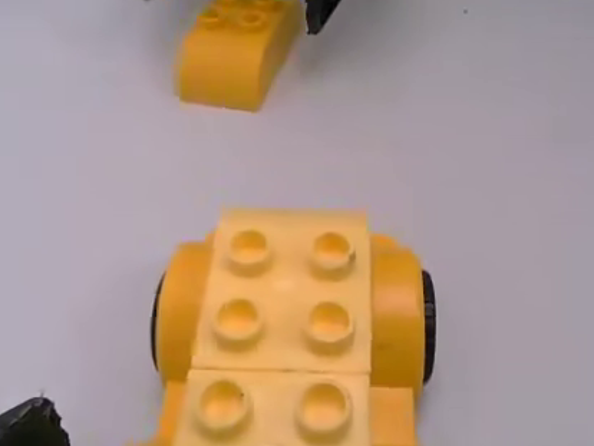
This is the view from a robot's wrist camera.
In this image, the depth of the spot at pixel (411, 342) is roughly 11.2 cm.
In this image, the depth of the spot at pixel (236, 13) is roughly 21.5 cm.
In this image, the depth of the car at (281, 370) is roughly 9.7 cm.
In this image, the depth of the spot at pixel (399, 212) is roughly 17.2 cm.
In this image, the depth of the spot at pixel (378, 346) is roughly 11.1 cm.
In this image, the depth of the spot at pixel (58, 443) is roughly 9.5 cm.
